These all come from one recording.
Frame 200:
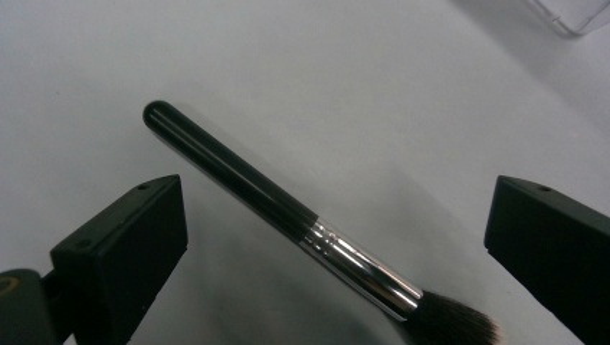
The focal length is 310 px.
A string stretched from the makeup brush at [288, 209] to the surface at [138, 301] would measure 5.5 cm.
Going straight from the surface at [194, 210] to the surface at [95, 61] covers 7.1 cm.
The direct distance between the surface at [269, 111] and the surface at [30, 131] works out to 9.3 cm.
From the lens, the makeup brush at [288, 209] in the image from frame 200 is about 11.1 cm away.
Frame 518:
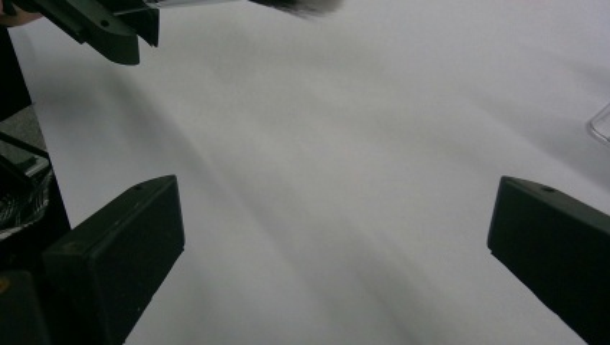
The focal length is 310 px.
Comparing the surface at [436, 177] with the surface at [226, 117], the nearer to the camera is the surface at [436, 177].
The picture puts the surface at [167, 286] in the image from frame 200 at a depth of 12.0 cm.
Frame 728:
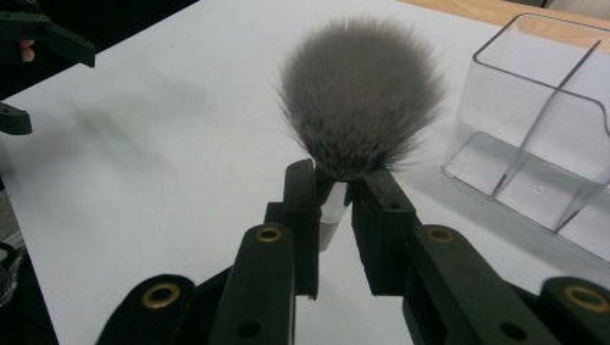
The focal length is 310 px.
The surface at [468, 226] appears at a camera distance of 21.9 cm.
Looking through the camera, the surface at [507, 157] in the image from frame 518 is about 17.9 cm away.
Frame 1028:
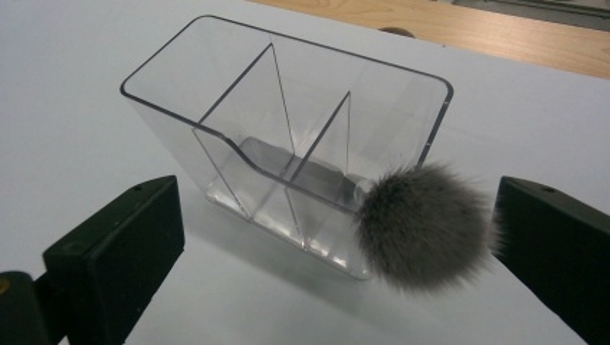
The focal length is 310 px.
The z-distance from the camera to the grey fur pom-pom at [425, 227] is 6.2 cm.
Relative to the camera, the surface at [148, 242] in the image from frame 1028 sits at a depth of 7.5 cm.
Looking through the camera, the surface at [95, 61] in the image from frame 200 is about 12.2 cm away.
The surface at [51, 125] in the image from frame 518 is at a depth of 25.4 cm.
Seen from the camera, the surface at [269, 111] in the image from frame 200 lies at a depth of 12.3 cm.
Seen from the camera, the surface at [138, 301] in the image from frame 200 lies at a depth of 6.9 cm.
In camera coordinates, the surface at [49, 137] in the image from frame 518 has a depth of 24.8 cm.
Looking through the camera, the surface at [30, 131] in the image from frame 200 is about 12.1 cm away.
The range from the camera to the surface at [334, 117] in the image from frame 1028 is 14.6 cm.
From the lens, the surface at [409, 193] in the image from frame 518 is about 17.9 cm away.
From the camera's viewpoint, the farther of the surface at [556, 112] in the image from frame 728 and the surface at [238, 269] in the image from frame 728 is the surface at [556, 112] in the image from frame 728.
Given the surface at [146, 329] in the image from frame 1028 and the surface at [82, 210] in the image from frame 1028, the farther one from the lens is the surface at [82, 210] in the image from frame 1028.
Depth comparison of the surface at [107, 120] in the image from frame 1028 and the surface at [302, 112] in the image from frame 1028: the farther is the surface at [107, 120] in the image from frame 1028.
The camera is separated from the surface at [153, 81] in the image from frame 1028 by 14.7 cm.
